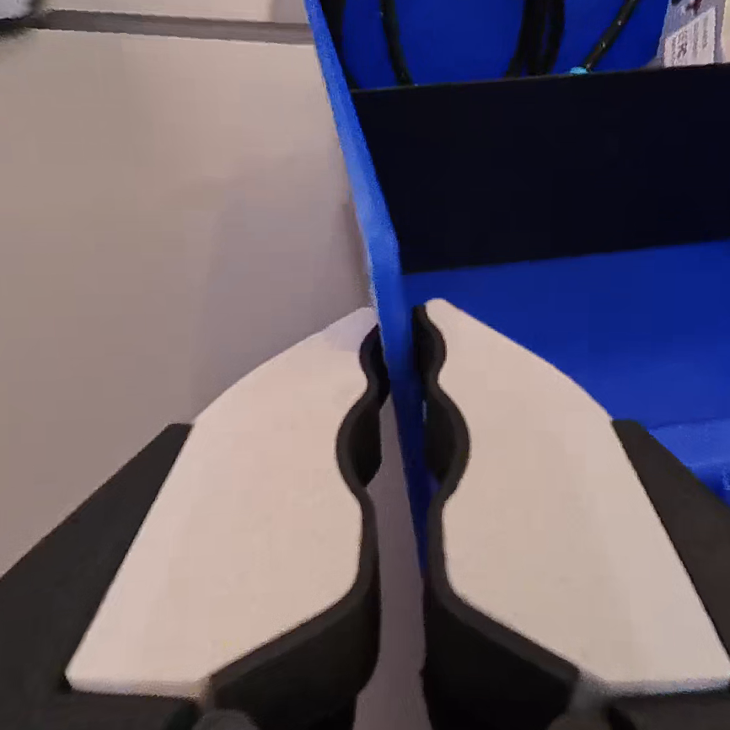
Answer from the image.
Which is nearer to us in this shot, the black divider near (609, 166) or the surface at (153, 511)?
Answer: surface at (153, 511)
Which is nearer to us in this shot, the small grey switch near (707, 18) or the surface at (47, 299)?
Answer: small grey switch near (707, 18)
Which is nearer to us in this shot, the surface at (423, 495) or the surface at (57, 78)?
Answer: surface at (423, 495)
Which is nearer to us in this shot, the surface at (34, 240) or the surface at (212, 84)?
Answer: surface at (34, 240)
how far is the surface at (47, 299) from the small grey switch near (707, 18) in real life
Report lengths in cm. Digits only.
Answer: 32
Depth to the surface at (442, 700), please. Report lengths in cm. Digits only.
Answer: 23
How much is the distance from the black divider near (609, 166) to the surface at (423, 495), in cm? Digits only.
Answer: 16
